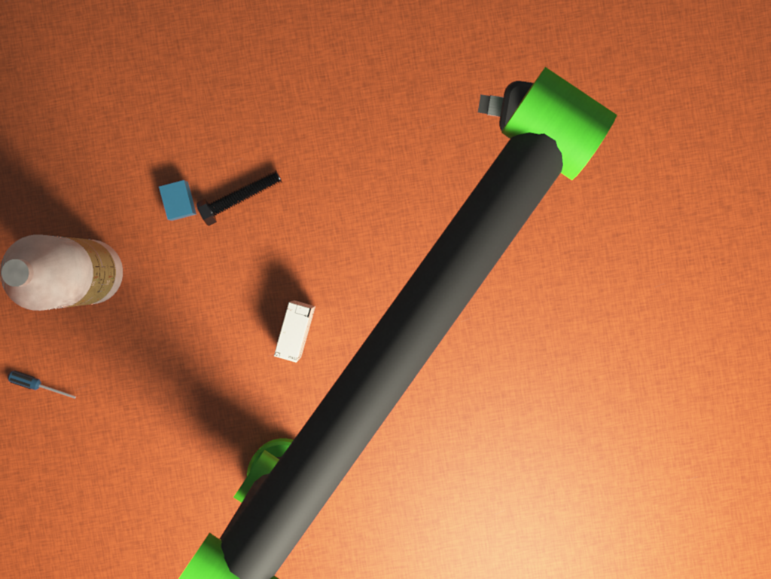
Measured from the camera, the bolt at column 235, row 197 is 150 cm away.
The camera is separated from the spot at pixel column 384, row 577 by 153 cm.
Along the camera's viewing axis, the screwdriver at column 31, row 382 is 151 cm out.
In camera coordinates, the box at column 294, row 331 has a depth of 145 cm.
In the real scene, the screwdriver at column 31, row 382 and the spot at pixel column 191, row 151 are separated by 38 cm, point to point.
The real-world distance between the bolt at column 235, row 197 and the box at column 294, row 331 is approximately 20 cm.
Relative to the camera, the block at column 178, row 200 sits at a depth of 149 cm.
